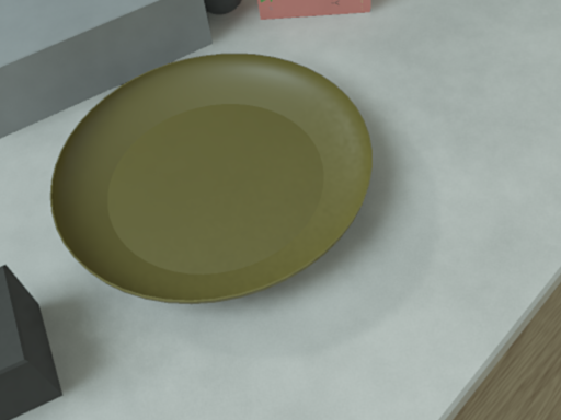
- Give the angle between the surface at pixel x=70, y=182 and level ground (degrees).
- 38 degrees
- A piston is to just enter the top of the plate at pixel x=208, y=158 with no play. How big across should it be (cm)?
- 19 centimeters
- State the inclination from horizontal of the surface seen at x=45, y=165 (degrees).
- 0 degrees
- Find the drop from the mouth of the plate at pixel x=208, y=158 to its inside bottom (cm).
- 2 centimeters
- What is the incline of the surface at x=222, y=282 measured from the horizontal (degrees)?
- 23 degrees
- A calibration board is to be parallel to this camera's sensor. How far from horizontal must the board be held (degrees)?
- 37 degrees
